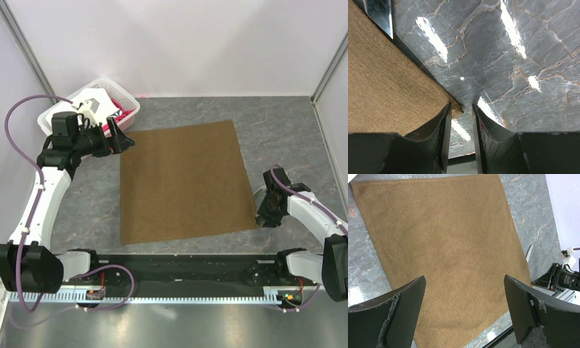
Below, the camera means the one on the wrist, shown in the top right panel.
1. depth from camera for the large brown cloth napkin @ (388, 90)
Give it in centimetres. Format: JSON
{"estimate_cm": 14.9}
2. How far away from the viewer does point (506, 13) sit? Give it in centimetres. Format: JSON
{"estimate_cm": 9.6}
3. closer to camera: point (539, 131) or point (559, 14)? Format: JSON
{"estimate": "point (559, 14)"}
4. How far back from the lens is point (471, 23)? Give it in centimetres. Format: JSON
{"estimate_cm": 10.2}
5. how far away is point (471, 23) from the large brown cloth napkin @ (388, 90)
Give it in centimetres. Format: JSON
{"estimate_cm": 10.9}
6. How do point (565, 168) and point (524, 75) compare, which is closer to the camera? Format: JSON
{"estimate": "point (565, 168)"}
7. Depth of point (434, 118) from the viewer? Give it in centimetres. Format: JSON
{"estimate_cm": 10.2}
